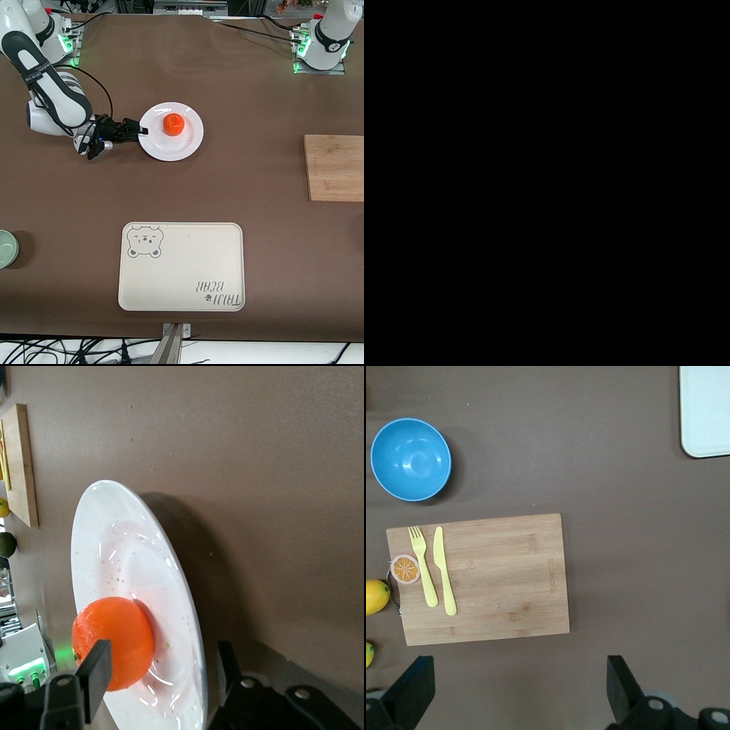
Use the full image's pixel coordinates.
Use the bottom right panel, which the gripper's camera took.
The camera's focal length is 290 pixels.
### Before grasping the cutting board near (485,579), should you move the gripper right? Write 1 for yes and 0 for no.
0

